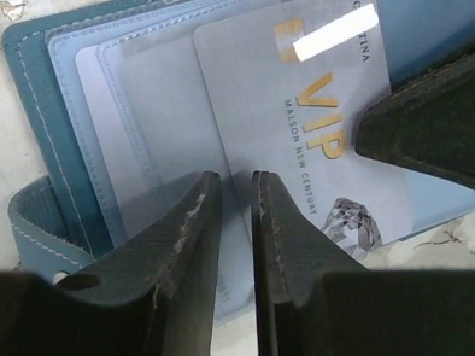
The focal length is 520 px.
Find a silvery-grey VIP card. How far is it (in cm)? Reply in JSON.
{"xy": [292, 62], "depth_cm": 15.0}
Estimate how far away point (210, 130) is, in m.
0.15
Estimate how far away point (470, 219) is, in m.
0.20
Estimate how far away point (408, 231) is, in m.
0.18
